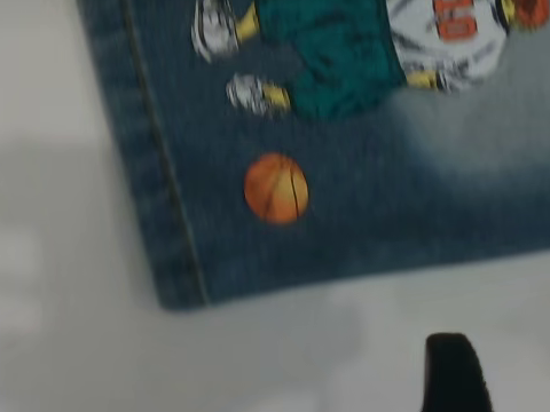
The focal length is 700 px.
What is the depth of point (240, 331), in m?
0.266
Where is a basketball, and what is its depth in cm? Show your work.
Pixel: (276, 188)
Edges: (276, 153), (276, 223)
Size in the image = 223 - 153 = 70 px
Real size ≈ 2.7 cm
Depth = focal length · real size / size in the image = 700 · 2.7 / 70 = 27.0 cm
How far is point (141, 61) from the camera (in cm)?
25.6
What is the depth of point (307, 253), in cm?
27.2
